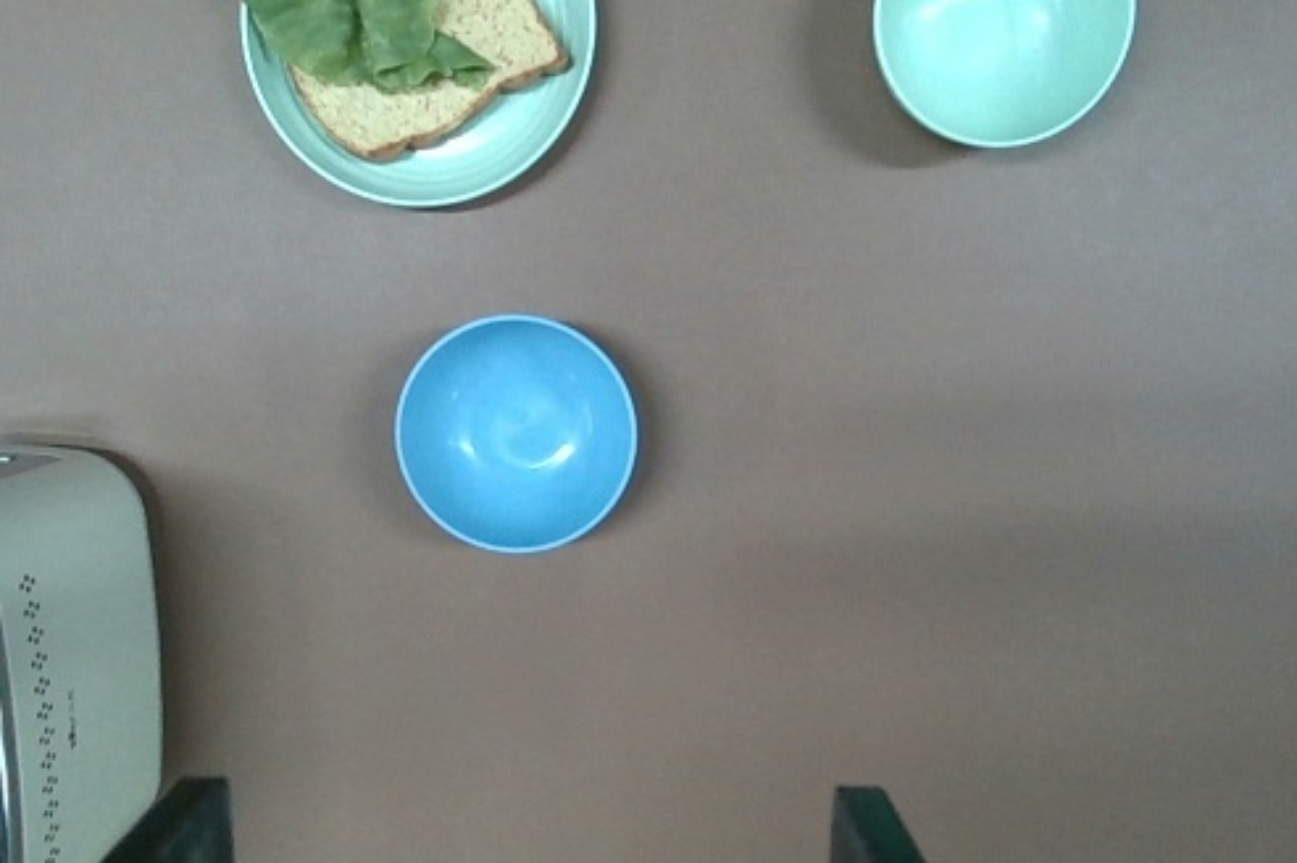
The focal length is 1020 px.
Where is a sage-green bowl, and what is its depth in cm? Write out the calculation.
Location: (1006, 3)
Edges: (874, 11), (1135, 11)
Size in the image = 1135 - 874 = 261 px
Actual size ≈ 13.5 cm
Depth = focal length * actual size / size in the image = 1020 * 13.5 / 261 = 52.8 cm
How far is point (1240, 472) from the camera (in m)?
0.614
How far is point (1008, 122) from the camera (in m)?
0.560
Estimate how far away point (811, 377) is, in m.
0.614
